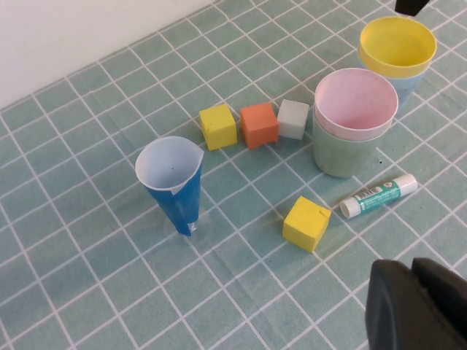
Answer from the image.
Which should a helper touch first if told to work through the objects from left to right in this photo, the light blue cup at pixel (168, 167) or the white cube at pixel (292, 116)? the light blue cup
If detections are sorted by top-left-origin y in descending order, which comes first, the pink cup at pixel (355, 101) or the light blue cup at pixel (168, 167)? the light blue cup
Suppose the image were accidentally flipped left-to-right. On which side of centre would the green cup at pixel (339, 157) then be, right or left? left
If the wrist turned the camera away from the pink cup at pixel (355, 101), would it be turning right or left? left
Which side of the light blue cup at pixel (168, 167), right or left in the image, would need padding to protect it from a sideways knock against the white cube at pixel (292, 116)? right
